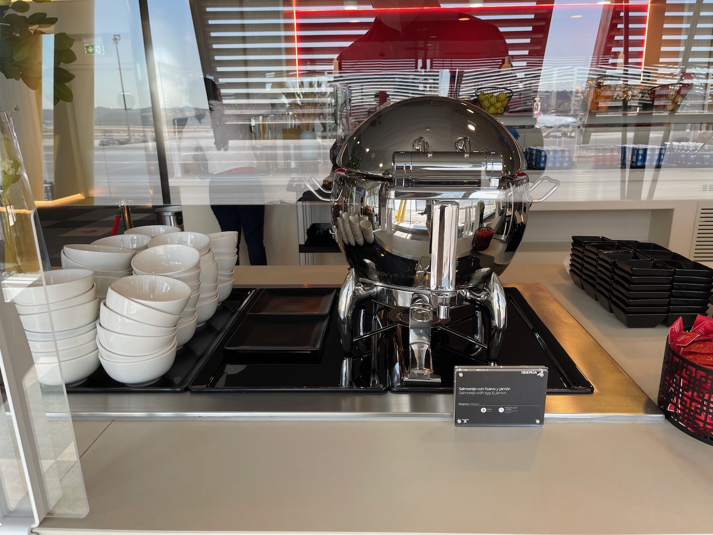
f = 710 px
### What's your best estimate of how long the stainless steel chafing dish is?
51 cm

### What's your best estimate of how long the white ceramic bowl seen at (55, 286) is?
14 cm

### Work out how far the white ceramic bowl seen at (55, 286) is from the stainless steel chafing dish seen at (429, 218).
65 cm

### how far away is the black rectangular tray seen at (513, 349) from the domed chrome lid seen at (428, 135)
46 cm

